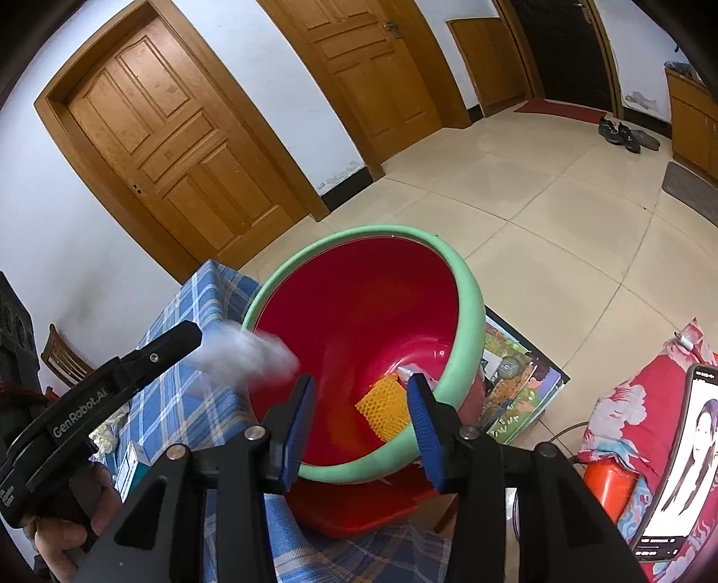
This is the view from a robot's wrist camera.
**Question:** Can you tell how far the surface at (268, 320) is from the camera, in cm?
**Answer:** about 30.6 cm

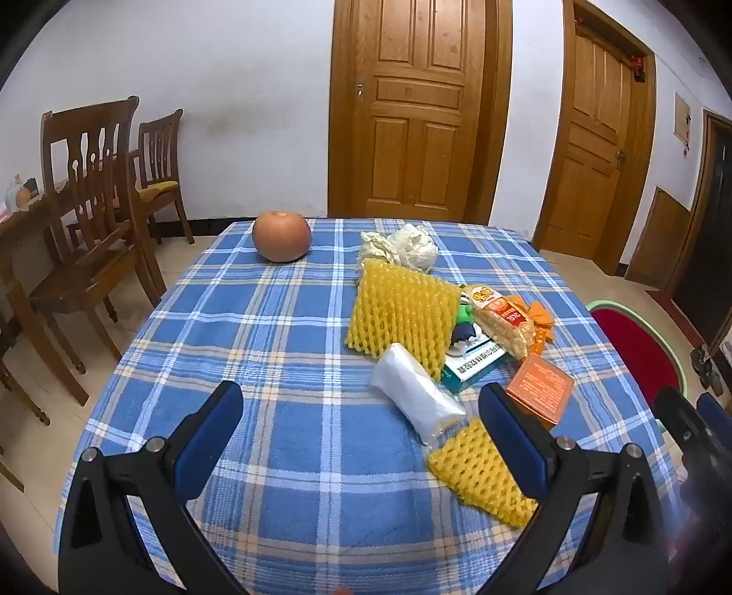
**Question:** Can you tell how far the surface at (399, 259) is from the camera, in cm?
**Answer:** about 27.6 cm

